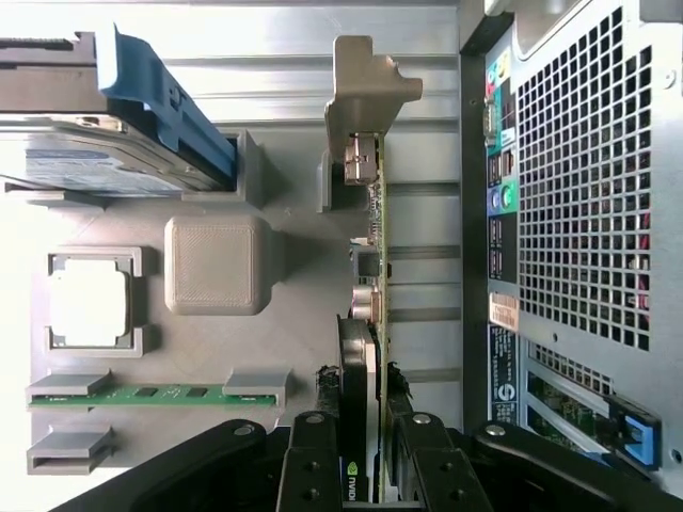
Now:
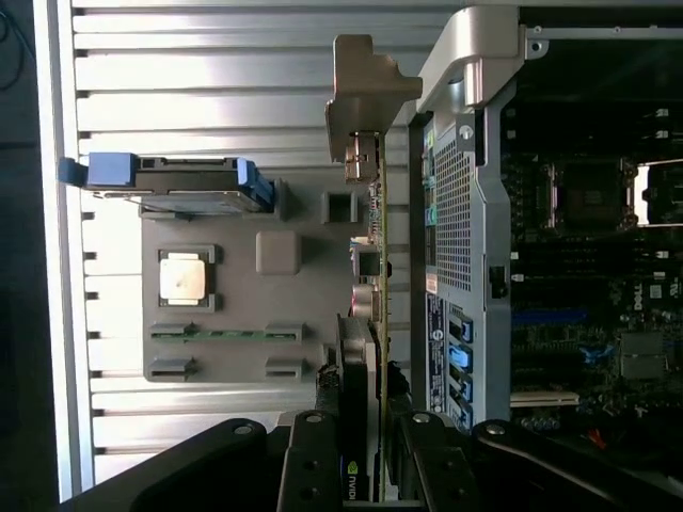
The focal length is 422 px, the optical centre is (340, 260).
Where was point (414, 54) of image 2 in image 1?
out of view
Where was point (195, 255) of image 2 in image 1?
[110, 263]
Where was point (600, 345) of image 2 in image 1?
out of view
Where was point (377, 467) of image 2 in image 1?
moved
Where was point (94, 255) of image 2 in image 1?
out of view
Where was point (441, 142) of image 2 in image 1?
[531, 63]
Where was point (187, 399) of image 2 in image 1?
hidden
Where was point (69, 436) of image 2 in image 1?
out of view
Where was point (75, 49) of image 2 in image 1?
out of view
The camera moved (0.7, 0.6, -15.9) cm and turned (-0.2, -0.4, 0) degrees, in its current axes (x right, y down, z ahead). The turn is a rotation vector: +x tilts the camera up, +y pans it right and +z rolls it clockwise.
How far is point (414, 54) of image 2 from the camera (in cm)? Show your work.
In image 1: out of view, so can't triangulate
Depth by eye ≈ 41.7 cm
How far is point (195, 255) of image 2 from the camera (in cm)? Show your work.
In image 1: (110, 263)
Lens distortion: small
Corrected for the turn = (110, 263) rotated by (0.2, 0.4, 0) degrees = (114, 262)
Shift in x = 114 - 195 = -81 px
Pixels from centre = 114 - 340 = -226 px
Depth = (focal length · move right - pixels from centre · move ahead) / shift = (422 · 0.7 - (-226) · (-15.9)) / (-81) = (295.4 - 3593.4) / (-81) = -3298 / (-81) = 40.7 cm
